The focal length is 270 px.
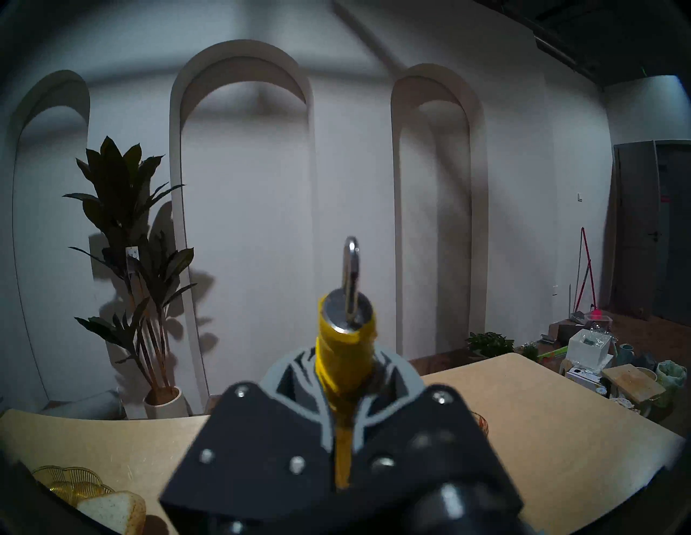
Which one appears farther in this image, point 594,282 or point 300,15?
point 594,282

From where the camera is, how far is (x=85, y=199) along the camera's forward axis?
0.940m

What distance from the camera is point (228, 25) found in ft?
4.058

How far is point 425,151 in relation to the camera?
186.9 centimetres

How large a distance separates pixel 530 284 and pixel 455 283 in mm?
676

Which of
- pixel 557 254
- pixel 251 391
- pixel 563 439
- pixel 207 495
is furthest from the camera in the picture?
pixel 557 254

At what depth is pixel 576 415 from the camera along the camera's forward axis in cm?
35.5

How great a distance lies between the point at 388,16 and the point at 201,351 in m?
2.539

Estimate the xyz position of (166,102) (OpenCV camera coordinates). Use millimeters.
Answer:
(-938, -886, 1215)

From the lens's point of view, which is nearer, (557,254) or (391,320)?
(391,320)

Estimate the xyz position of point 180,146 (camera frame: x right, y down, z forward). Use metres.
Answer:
(-0.956, -0.717, 1.427)

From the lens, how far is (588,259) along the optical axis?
7.963ft

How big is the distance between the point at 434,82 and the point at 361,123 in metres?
0.851

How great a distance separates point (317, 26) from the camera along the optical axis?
4.509ft

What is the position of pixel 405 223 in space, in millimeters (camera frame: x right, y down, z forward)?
(458, -321, 1888)

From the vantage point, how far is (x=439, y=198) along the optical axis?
1.942 meters

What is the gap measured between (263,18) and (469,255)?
7.147 ft

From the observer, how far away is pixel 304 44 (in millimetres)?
1372

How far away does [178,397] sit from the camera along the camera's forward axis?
129.3 centimetres

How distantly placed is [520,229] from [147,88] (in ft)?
8.785

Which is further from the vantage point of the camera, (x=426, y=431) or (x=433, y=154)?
(x=433, y=154)

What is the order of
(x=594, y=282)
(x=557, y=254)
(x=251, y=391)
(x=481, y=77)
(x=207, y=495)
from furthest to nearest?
(x=594, y=282) > (x=557, y=254) > (x=481, y=77) > (x=251, y=391) > (x=207, y=495)

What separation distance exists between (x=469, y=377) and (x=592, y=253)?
11.161 feet
